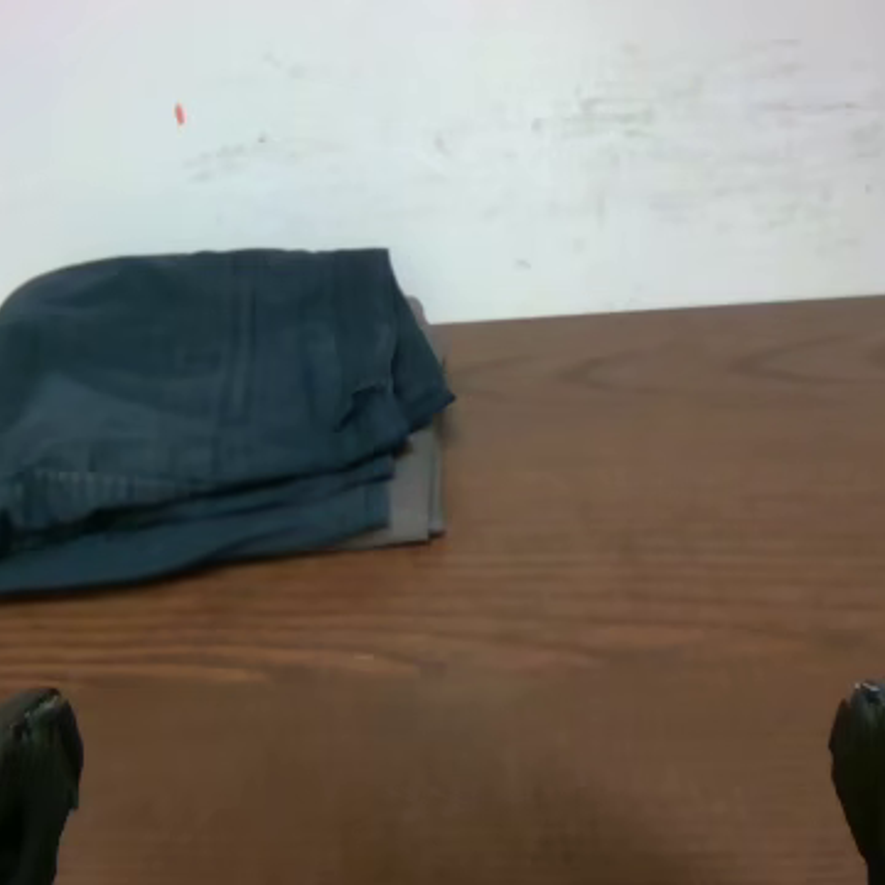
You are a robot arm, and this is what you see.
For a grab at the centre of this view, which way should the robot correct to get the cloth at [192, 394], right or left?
left
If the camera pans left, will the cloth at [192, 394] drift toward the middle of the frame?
yes
